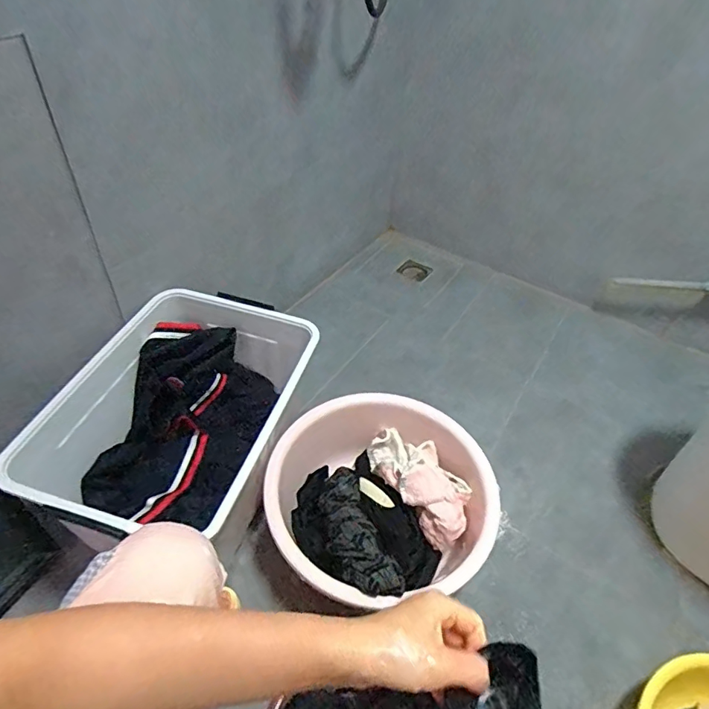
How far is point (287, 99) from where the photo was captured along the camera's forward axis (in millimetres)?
1057

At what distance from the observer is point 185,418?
35.66 inches

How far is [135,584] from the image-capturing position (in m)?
0.378

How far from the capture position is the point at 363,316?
4.375ft

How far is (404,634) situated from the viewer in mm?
347

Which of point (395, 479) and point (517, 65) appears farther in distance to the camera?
point (517, 65)

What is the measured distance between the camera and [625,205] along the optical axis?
123.7 cm

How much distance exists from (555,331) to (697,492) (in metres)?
0.531

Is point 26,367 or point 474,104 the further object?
point 474,104

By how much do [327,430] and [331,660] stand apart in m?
0.592

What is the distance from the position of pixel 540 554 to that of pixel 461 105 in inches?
43.10

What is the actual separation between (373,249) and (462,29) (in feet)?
1.970

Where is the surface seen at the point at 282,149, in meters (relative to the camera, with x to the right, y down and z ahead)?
(-0.158, -0.450, 1.062)

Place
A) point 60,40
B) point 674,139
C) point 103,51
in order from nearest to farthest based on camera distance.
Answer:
point 60,40, point 103,51, point 674,139

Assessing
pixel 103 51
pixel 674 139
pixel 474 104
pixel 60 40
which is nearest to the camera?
pixel 60 40

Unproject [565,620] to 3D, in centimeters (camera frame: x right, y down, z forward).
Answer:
(35.2, 44.3, 80.7)

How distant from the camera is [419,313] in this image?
1.349 m

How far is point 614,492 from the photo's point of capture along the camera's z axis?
982 millimetres

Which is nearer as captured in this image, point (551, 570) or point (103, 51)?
point (103, 51)

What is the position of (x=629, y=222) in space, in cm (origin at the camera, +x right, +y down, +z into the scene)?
(70.9, -34.0, 124.6)

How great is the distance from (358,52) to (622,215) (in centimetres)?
77.3

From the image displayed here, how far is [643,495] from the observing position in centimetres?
97.4

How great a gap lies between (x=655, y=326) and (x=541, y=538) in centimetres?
74.1
